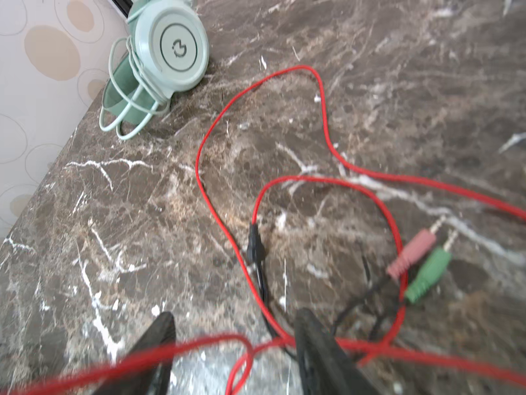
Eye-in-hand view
- Within the frame, could more equal-width items be lined up side by side to the right of the pink plug at (420, 244) than to its left?
- No.
- Is a left pan the correct fix for the green plug at (434, 268) being off-centre?
- No.
